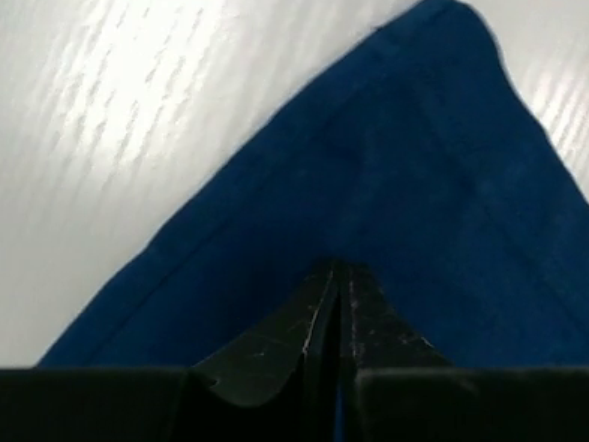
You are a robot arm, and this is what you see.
Relative to the camera, pixel (483,140) sits at a depth of fourteen centimetres.
Relative to the camera, pixel (307,24) sits at a depth of fourteen centimetres.
Relative to the camera, pixel (364,385) sits at a depth of three centimetres.
Relative to the camera, pixel (408,119) sits at a depth of fourteen centimetres.
Relative to the camera, pixel (131,57) sits at a depth of fourteen centimetres.
